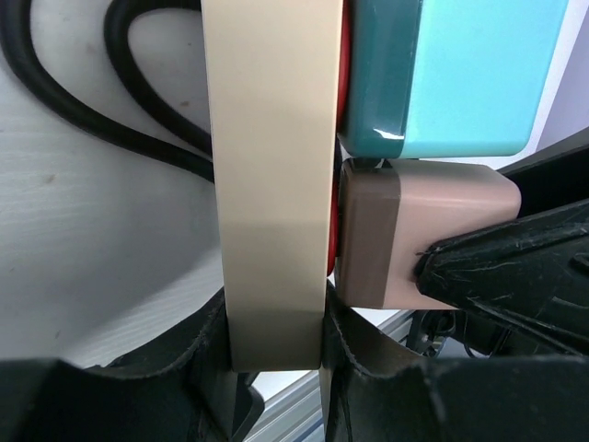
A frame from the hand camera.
| pinkish-brown plug position in the image | (414, 239) |
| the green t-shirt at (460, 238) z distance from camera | not visible |
| the teal plug at (451, 74) depth | 7.7 cm |
